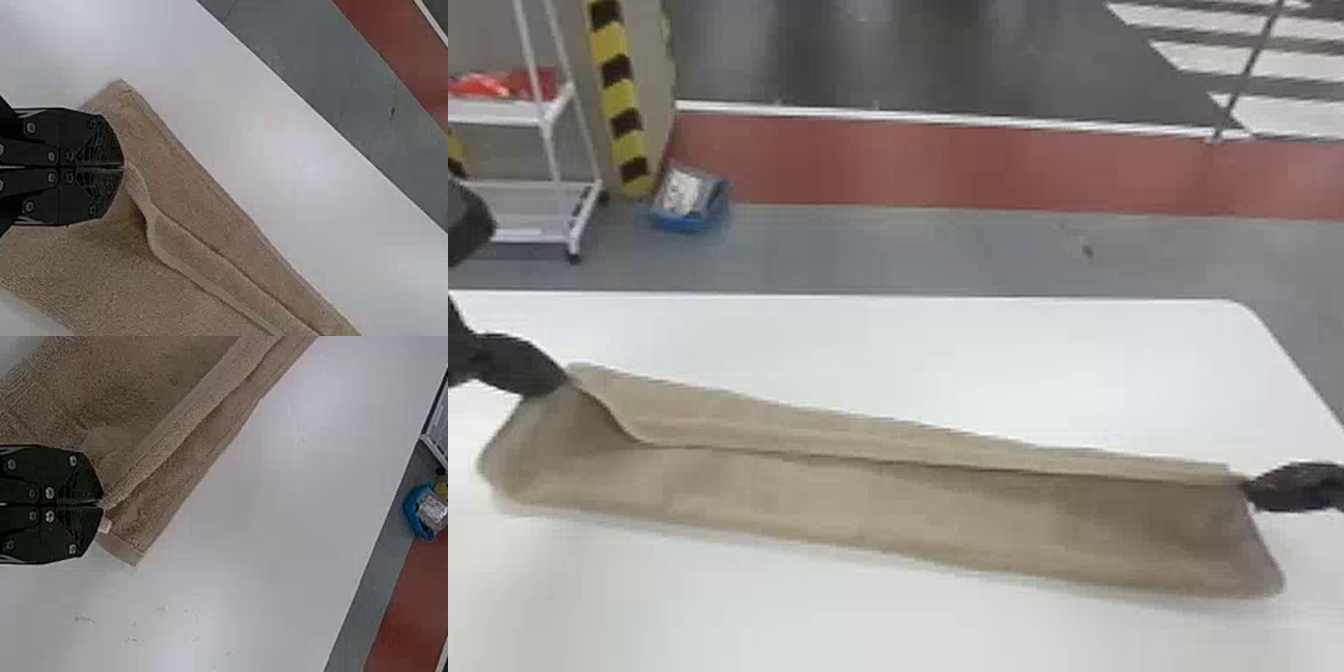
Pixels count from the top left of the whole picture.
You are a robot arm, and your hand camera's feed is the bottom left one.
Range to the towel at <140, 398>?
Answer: 9.9 in
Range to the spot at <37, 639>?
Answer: 9.1 in
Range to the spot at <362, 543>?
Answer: 17.0 in
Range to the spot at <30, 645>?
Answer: 9.0 in
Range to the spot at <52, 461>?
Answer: 6.0 in
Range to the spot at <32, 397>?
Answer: 8.3 in
